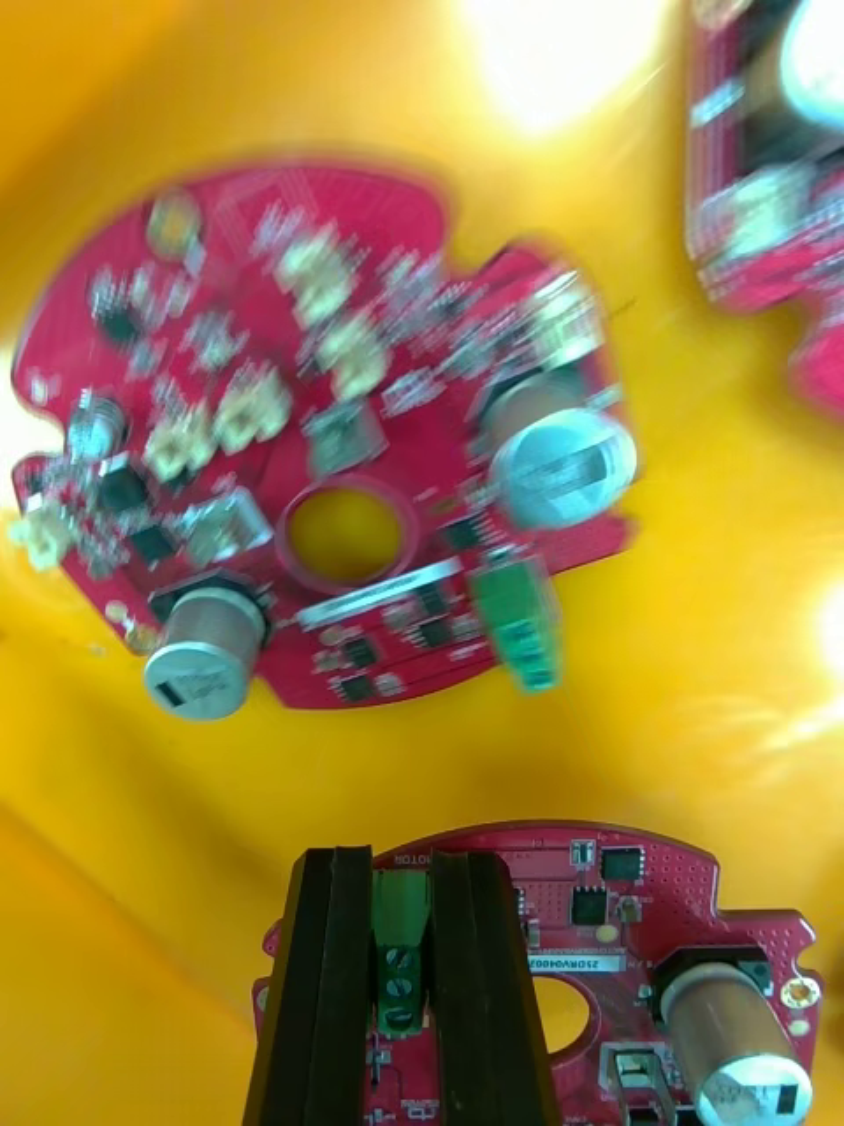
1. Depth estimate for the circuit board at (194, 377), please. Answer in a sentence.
The depth is 96 mm.
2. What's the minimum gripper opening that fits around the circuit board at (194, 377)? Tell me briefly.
77 mm wide.
